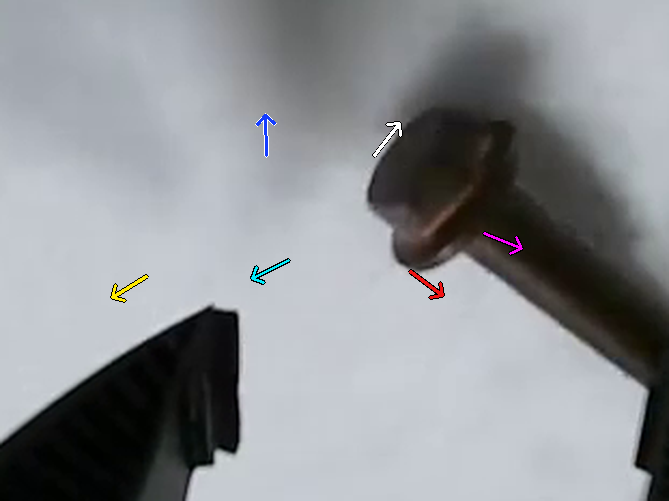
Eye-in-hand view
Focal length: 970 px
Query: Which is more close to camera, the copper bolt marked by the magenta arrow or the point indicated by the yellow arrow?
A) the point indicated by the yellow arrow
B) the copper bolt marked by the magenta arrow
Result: B) the copper bolt marked by the magenta arrow
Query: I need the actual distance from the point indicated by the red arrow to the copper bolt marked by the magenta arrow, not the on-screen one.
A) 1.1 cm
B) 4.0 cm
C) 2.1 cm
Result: C) 2.1 cm
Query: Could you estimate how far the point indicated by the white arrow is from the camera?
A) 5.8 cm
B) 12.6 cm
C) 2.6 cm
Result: B) 12.6 cm
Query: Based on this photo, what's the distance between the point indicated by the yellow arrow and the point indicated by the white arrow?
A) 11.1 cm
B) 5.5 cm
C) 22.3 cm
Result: B) 5.5 cm
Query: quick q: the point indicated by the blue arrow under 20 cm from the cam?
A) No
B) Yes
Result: B) Yes
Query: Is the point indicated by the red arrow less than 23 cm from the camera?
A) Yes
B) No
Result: A) Yes
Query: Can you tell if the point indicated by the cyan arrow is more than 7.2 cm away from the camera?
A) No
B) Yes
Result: B) Yes
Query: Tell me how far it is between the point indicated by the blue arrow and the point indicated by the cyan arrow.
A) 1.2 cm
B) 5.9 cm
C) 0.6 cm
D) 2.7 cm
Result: D) 2.7 cm
